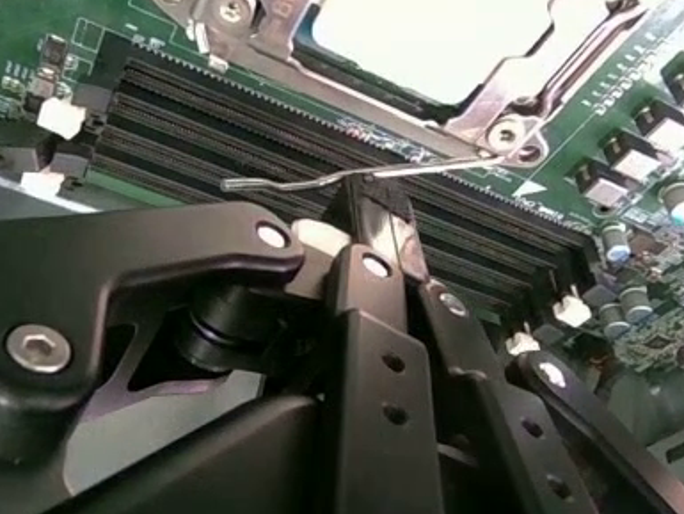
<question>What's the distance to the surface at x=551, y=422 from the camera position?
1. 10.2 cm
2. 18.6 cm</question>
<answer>1</answer>
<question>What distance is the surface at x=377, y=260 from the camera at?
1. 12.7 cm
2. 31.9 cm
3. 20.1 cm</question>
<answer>1</answer>
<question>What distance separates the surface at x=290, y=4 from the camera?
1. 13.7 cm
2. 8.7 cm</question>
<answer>1</answer>
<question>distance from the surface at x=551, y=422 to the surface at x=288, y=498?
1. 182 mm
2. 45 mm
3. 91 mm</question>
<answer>2</answer>
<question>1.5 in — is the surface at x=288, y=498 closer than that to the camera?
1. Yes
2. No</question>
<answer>2</answer>
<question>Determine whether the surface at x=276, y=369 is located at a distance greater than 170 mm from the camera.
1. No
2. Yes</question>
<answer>1</answer>
